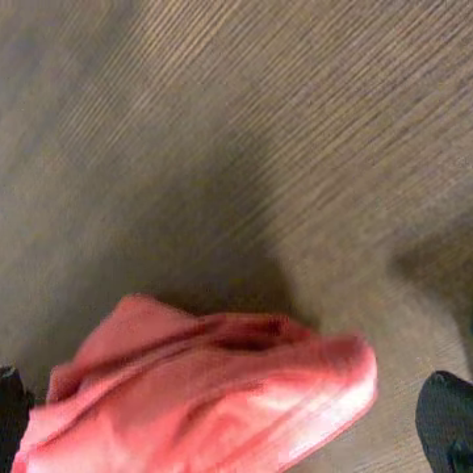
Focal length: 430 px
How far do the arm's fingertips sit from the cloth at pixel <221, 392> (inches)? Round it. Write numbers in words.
Two inches.

